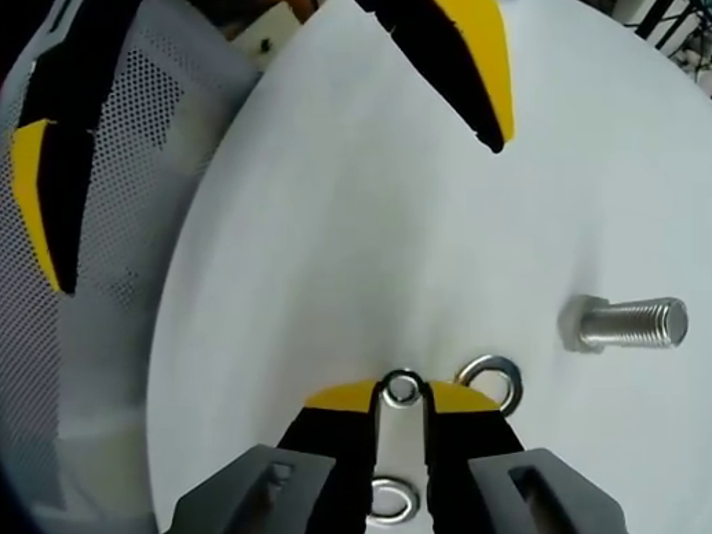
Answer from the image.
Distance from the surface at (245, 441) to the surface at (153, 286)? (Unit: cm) Roughly 10.8 centimeters in a straight line.
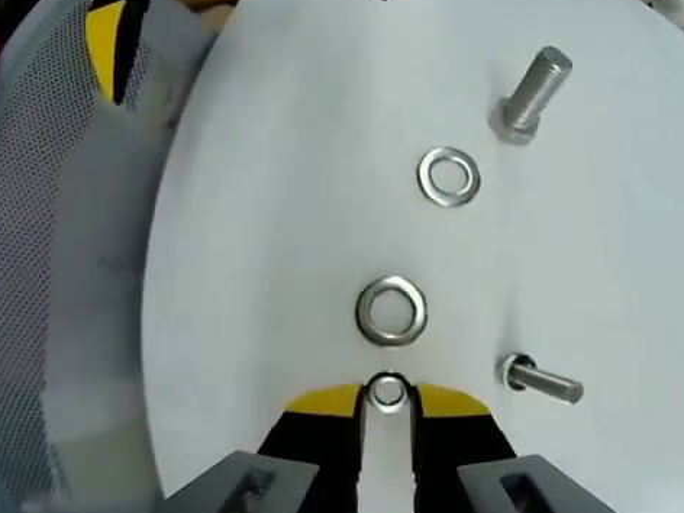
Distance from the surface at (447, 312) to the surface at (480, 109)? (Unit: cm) Roughly 12.9 centimeters in a straight line.
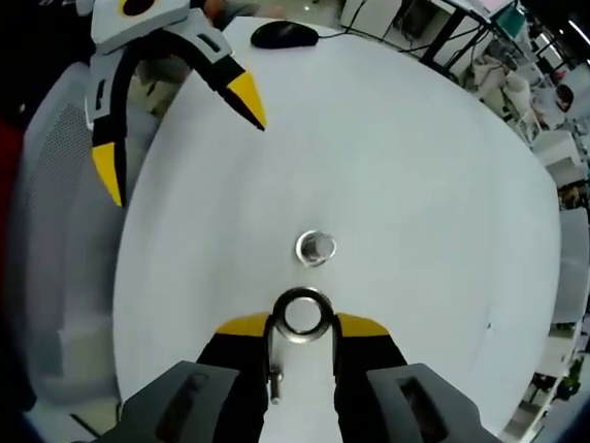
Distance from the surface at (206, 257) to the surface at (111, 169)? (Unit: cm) Roughly 13.7 centimeters in a straight line.
